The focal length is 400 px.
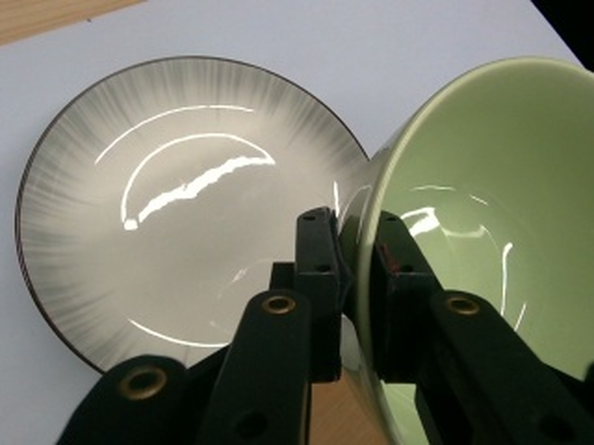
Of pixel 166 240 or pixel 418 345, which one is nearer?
pixel 418 345

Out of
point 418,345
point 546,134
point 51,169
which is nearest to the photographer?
point 418,345

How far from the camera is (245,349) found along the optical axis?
61 mm

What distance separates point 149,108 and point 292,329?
24.4 centimetres

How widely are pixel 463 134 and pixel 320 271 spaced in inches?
4.29

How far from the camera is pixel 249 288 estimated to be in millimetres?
273

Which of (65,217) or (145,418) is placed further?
(65,217)

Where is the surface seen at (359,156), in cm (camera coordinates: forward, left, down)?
(30.2, -4.7, -4.9)

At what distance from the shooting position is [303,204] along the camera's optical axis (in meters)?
0.303

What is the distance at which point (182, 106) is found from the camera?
279 millimetres

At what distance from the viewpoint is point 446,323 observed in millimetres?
66

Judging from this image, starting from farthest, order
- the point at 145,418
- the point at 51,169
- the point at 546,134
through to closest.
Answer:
the point at 51,169 > the point at 546,134 > the point at 145,418

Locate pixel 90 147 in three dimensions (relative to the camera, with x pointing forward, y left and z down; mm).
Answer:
(248, 126, -46)

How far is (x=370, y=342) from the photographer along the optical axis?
83mm

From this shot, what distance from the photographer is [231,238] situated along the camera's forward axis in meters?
0.279

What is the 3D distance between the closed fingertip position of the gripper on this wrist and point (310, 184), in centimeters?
19.6

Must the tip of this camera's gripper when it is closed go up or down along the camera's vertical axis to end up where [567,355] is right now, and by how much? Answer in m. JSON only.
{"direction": "down", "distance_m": 0.048}

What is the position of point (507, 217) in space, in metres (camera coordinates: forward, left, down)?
(0.179, -0.095, -0.002)

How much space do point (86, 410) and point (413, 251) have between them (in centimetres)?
6.3

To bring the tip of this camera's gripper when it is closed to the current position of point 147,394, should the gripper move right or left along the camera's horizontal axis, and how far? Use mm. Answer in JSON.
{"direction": "left", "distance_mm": 33}

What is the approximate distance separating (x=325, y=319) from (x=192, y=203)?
0.213 meters

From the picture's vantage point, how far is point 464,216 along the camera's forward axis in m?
0.181

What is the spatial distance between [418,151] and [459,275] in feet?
0.198

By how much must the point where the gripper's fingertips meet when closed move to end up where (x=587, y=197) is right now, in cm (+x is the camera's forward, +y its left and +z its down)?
(5.0, -10.8, -1.8)

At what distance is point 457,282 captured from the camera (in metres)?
0.179

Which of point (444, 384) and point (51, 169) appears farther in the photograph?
point (51, 169)

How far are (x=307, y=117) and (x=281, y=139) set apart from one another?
0.025 meters
